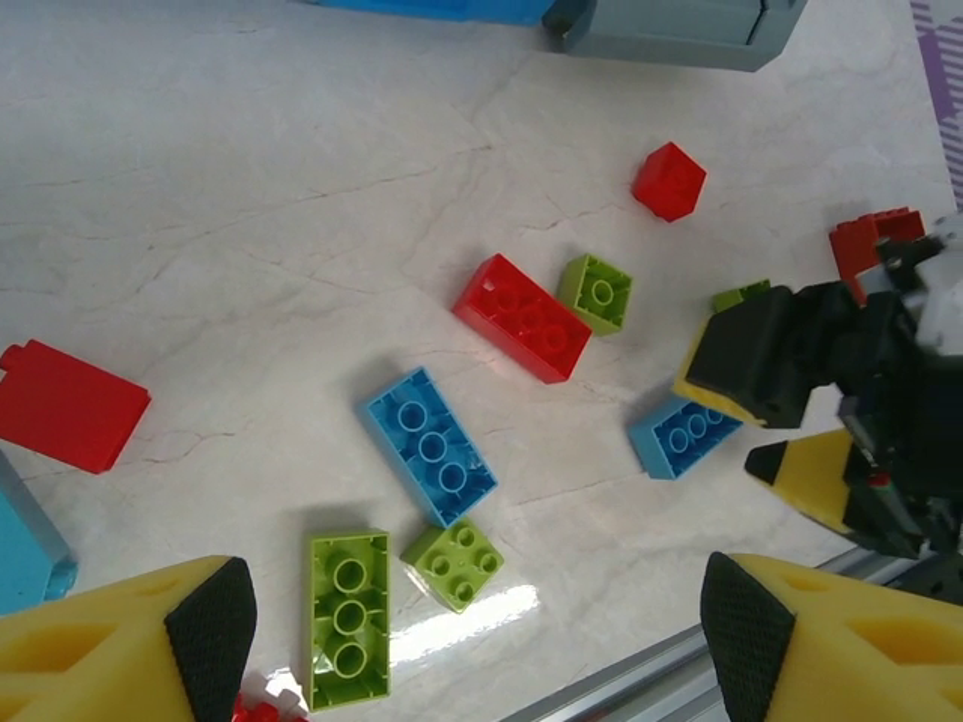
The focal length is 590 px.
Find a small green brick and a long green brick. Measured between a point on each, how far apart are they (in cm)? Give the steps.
Small green brick: at (456, 561), depth: about 25.5 cm
Long green brick: at (348, 617), depth: about 23.6 cm
Offset in the image plane: about 4.6 cm
Depth offset = 25.5 - 23.6 = 1.9 cm
Total distance = sqrt(offset in the image plane^2 + depth offset^2) = sqrt(4.6^2 + 1.9^2) = 5.0 cm
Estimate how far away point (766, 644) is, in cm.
7.4
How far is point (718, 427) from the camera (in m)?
0.34
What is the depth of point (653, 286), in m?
0.35
